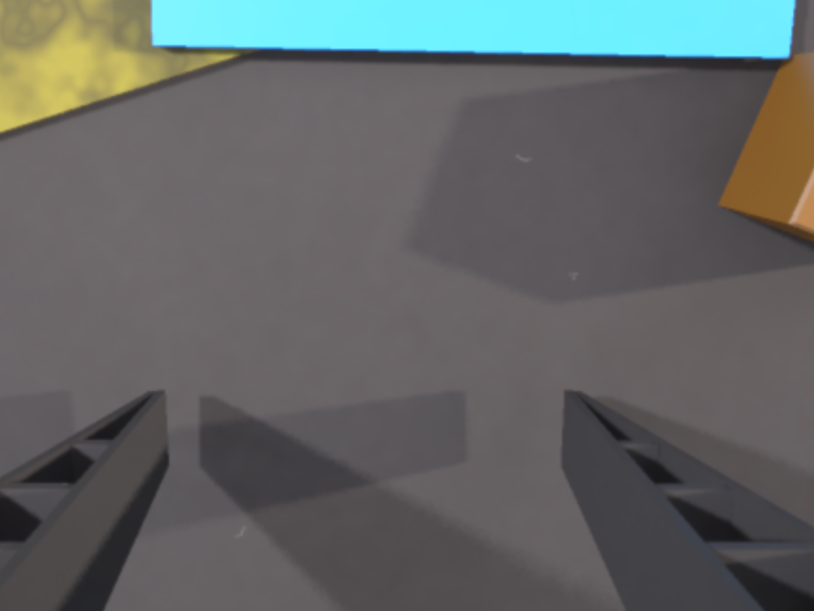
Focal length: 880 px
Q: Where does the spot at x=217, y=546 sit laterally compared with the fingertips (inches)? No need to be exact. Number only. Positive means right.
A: -1
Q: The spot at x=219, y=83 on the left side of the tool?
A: yes
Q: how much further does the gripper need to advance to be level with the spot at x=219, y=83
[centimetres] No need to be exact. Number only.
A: 1
